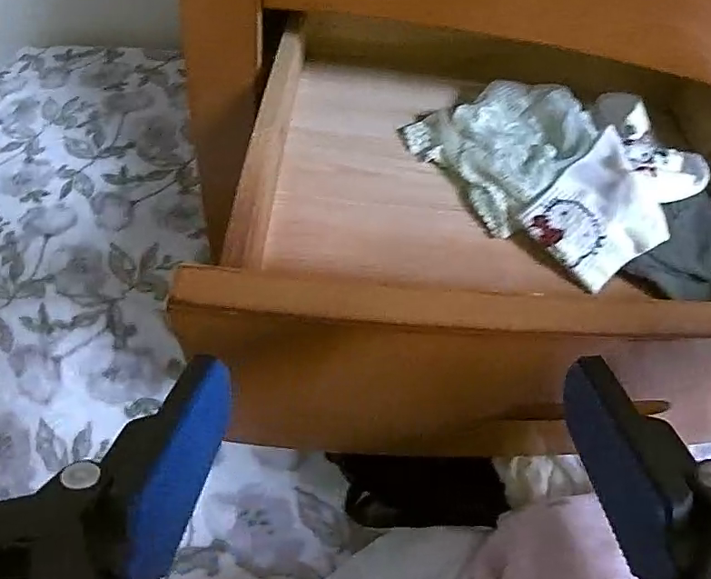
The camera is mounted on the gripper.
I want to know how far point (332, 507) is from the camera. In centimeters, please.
40.3
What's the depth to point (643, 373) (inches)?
8.7
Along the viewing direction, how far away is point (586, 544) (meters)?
0.265
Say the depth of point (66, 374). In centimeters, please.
43.6
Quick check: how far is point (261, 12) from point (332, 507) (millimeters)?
347
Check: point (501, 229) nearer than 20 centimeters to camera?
No
